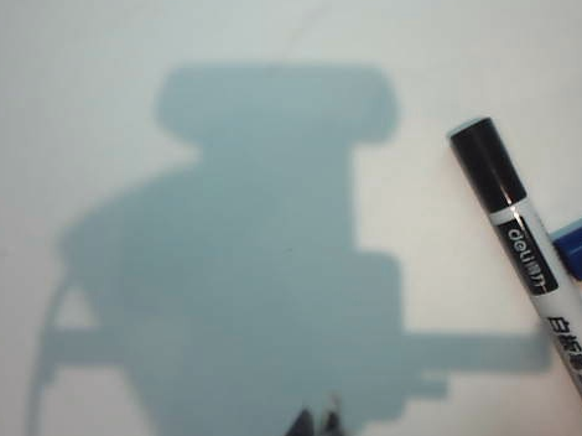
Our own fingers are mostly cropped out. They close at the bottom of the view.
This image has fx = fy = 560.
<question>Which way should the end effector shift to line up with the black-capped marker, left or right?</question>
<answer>The black-capped marker? right.</answer>
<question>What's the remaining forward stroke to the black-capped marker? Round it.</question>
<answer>3 inches from the fingertips.</answer>
